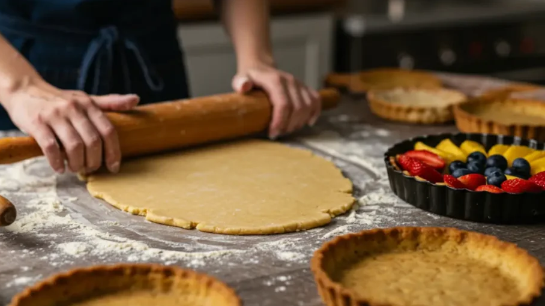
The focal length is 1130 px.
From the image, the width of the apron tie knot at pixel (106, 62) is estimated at ten centimetres.
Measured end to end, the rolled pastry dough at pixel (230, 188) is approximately twenty-nine centimetres.
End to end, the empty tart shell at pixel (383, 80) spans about seventeen centimetres.
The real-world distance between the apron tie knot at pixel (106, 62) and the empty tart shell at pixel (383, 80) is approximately forty-seven centimetres.
